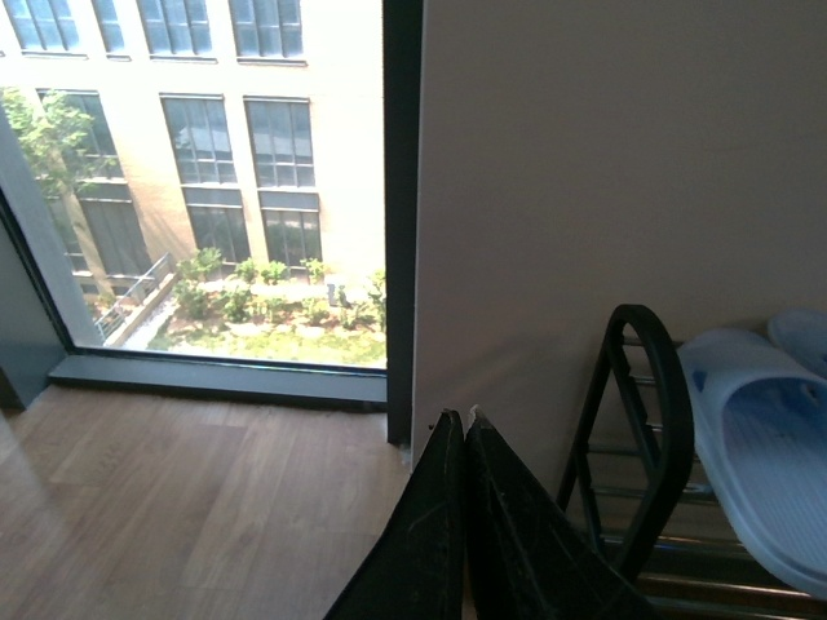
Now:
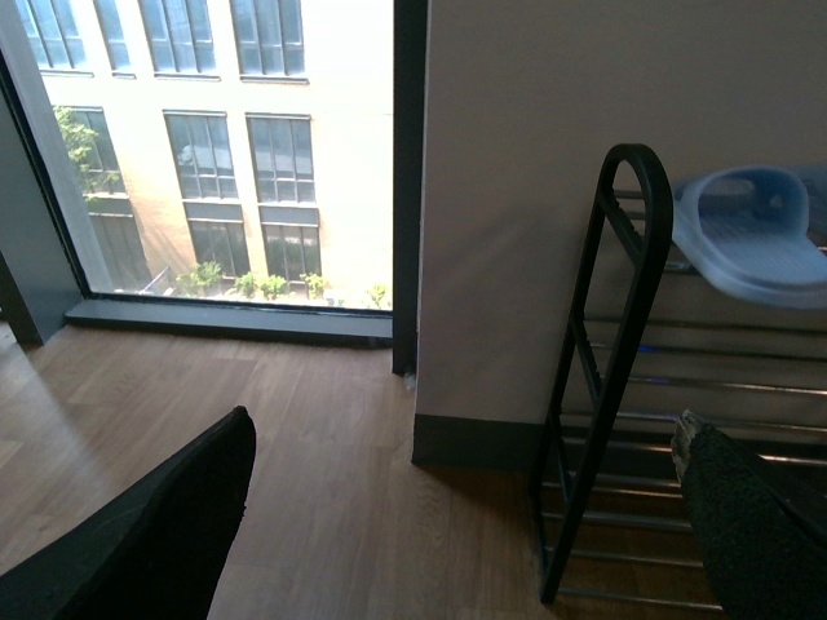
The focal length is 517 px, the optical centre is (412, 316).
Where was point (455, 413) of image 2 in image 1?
hidden
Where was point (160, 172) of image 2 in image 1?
[158, 157]
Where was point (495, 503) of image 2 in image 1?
hidden
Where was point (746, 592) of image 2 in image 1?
on the gripper
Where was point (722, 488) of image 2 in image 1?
on the gripper
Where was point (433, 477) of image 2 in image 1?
hidden
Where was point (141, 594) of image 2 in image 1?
on the gripper
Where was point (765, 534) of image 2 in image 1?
on the gripper
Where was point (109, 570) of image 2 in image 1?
on the gripper
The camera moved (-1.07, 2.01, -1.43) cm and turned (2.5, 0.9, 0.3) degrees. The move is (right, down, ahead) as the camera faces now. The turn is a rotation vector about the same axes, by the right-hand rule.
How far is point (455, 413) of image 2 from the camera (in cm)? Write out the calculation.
Same point in image 1: hidden, so can't triangulate
Estimated depth ≈ 67.1 cm
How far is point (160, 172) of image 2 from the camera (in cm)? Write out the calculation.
Same point in image 1: (158, 157)
Lens distortion: small
With the camera's turn undone = (158, 157) rotated by (-2.5, -0.9, -0.3) degrees = (150, 182)
Disparity in x = 150 − 160 = -10 px
Pixels from centre = 150 − 412 = -262 px
Depth = (focal length × move right − pixels from centre × move ahead) ÷ disparity = (517 × (-1.07) − (-262) × (-1.43)) ÷ (-10) = (-553.19 − 374.66) ÷ (-10) = -927.85 ÷ (-10) = 92.8 cm
